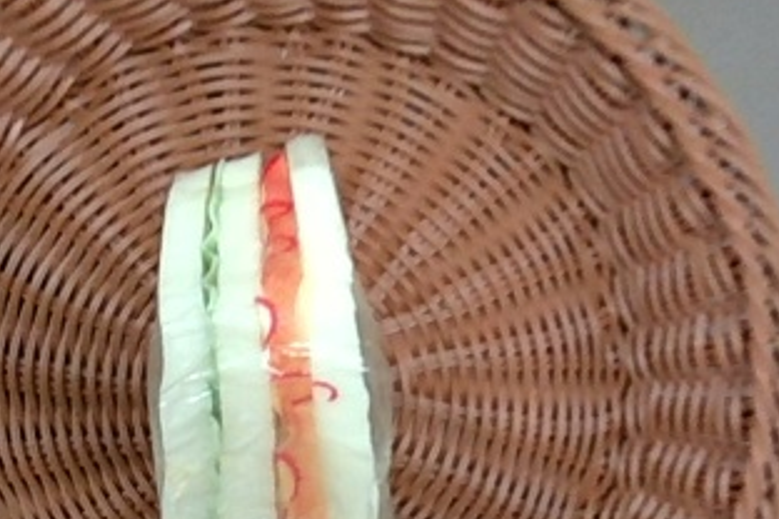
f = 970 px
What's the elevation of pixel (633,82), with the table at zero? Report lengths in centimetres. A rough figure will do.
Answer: about 6 centimeters
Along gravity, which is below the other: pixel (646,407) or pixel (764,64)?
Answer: pixel (764,64)
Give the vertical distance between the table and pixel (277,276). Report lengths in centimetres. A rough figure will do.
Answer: about 10 centimeters
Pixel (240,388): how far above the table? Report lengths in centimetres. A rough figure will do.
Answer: about 12 centimeters
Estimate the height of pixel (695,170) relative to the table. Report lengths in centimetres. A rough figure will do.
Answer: about 6 centimeters
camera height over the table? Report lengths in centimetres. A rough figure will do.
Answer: about 32 centimeters
